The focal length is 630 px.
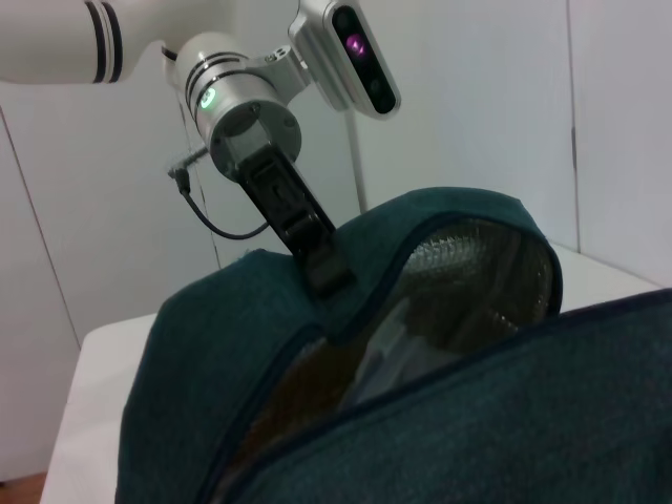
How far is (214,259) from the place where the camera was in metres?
1.611

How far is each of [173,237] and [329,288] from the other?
1363 mm

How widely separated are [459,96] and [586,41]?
295 mm

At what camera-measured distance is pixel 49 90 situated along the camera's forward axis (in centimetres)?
140.1

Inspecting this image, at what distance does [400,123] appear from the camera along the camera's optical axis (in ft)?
3.916

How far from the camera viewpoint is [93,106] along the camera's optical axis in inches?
56.27

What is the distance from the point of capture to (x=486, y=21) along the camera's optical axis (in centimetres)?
83.6

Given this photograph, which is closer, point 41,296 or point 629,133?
point 629,133

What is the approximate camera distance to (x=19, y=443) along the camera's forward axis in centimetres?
168.4

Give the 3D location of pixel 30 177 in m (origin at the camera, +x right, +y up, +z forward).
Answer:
(-0.708, 0.174, 1.457)

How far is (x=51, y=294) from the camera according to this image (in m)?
1.559

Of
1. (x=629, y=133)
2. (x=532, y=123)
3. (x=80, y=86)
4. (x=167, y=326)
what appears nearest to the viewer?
(x=167, y=326)

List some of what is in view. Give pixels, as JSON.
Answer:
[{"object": "bag", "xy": [211, 345]}]

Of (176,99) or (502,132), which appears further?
(176,99)

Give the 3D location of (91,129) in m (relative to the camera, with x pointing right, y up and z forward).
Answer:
(-0.566, 0.282, 1.445)

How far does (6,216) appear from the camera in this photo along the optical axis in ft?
4.844

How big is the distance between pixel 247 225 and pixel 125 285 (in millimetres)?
337

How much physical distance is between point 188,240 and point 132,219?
0.139m
